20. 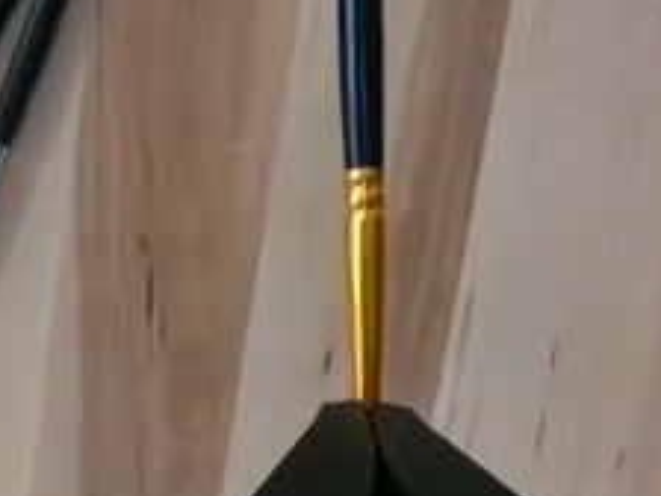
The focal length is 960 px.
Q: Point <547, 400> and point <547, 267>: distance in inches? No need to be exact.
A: 1
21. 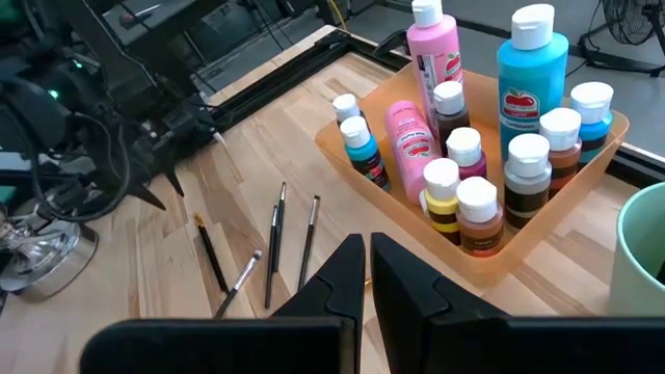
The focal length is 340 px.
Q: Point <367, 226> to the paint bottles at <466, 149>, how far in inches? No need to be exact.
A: 6
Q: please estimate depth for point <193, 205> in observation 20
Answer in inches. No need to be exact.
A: 8
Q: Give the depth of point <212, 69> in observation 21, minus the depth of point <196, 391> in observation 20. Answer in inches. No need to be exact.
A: 123
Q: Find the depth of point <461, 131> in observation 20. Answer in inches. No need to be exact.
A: 8
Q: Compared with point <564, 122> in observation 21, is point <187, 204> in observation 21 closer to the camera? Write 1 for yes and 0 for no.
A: 0
